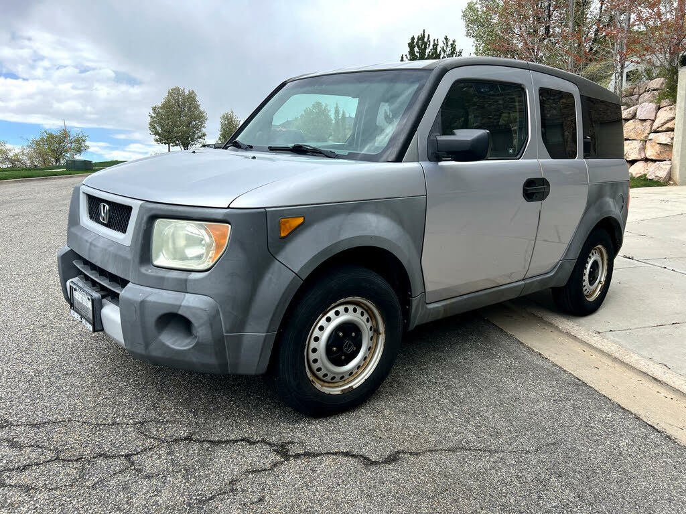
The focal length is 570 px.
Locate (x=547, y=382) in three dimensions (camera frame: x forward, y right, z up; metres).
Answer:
(3.53, 1.28, -0.78)

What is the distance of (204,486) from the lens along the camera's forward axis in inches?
93.2

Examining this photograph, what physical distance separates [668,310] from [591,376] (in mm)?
1697

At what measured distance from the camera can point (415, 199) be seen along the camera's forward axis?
3.07 m

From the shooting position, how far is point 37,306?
459 cm

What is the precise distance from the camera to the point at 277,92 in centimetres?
429

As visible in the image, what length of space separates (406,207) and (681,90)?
14460 millimetres

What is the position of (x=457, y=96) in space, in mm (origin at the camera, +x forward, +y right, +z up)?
(3385, 683, 959)

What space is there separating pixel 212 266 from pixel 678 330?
3.72 metres

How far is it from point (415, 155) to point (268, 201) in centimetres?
103

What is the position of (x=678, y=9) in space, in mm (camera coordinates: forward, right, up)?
(14883, 8829, 6505)

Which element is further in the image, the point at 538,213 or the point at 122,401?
the point at 538,213

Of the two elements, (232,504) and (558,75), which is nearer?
(232,504)

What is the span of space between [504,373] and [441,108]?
1.71 meters

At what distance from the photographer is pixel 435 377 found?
3.51 metres

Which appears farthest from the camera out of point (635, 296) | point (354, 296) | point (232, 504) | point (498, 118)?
point (635, 296)

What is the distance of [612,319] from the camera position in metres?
4.66

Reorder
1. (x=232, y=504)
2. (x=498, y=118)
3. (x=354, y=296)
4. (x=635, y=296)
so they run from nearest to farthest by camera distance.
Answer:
(x=232, y=504), (x=354, y=296), (x=498, y=118), (x=635, y=296)

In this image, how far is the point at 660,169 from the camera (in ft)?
48.6

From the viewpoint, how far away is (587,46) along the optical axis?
18891mm

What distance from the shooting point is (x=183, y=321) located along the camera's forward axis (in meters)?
2.59

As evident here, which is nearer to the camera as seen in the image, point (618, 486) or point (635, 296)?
point (618, 486)

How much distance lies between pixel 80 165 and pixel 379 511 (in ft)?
116
